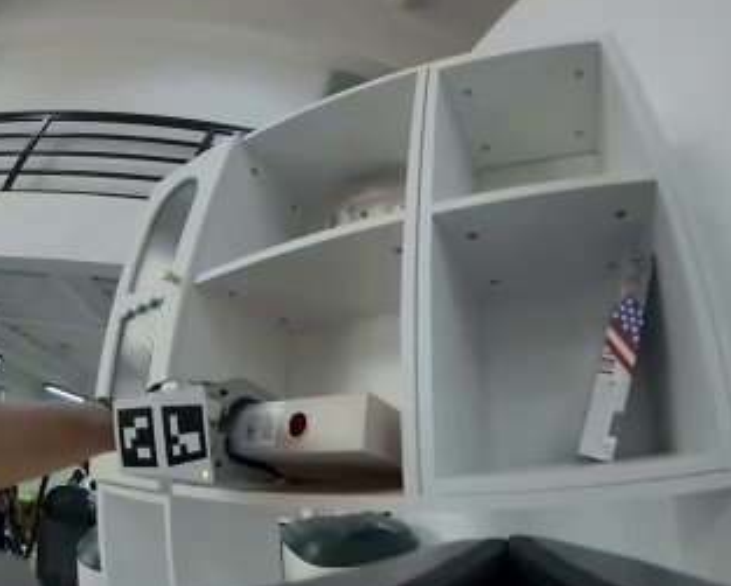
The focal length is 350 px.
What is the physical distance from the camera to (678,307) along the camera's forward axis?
247 millimetres

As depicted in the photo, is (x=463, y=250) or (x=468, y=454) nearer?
(x=468, y=454)

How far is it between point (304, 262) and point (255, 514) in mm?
441

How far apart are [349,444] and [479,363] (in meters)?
0.253

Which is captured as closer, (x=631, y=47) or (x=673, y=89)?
(x=673, y=89)

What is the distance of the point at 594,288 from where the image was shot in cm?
47.1

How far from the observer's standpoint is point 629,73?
0.354m

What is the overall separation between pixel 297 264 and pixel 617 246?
44.9 centimetres

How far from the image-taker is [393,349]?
61.5 cm

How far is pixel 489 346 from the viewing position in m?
0.534

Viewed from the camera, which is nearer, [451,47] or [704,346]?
[704,346]

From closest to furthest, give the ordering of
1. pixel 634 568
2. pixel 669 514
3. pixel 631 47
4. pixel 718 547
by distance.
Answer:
pixel 634 568 < pixel 718 547 < pixel 669 514 < pixel 631 47

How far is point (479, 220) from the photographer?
39.9 cm

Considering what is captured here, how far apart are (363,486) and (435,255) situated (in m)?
0.265

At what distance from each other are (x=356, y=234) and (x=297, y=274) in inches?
5.52

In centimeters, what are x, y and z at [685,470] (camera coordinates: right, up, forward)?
(23.2, -13.3, 16.7)

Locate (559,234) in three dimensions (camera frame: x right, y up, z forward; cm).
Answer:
(23.2, 8.1, 39.2)

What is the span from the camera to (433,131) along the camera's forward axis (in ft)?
1.527

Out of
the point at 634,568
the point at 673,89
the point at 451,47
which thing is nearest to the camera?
the point at 634,568

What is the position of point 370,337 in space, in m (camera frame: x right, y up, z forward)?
(0.007, -0.079, 0.651)

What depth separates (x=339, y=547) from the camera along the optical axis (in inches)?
40.59

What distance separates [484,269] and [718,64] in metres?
0.621

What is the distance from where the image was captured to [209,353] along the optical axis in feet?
1.979
